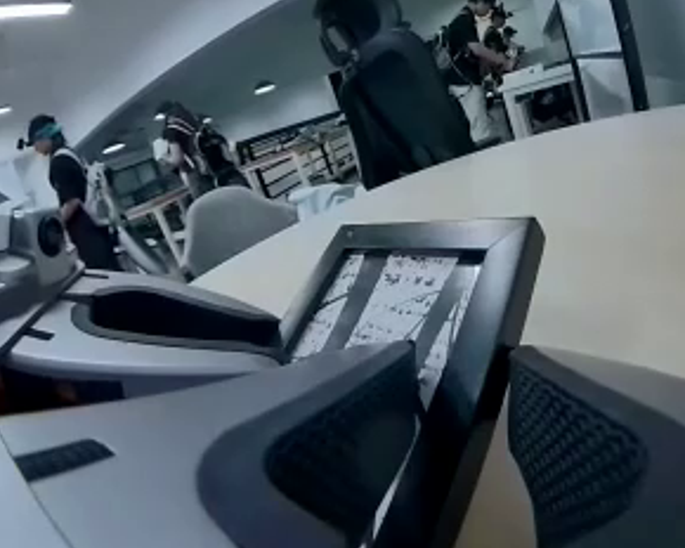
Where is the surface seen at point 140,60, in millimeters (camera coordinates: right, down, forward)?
(-2937, -2617, 4238)

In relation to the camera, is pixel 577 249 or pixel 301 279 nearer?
pixel 577 249

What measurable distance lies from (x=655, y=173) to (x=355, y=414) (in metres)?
0.34

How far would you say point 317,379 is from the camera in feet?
0.31

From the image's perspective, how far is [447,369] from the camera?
4.63 inches

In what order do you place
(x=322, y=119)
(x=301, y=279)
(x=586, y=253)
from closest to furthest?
(x=586, y=253)
(x=301, y=279)
(x=322, y=119)

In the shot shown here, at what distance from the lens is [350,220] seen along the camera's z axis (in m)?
0.50

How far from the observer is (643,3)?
0.80 m

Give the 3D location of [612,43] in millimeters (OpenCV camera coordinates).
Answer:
(713, -603, 627)

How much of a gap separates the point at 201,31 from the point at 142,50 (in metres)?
1.16

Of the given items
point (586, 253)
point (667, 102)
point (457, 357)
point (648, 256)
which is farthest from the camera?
point (667, 102)

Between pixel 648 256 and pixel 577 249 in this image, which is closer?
pixel 648 256

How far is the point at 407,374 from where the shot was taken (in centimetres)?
11.3

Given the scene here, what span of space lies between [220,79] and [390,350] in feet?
18.70

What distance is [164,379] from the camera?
136 millimetres

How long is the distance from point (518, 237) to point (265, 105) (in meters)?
5.29

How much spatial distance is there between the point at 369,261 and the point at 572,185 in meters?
0.28

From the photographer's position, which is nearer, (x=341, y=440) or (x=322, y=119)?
(x=341, y=440)

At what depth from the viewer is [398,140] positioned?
1.03m

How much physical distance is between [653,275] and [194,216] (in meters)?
1.41

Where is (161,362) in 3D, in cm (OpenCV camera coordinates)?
(-6.7, 3.4, 13.8)

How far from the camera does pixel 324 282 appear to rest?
16.0cm

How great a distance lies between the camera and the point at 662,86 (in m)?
0.94
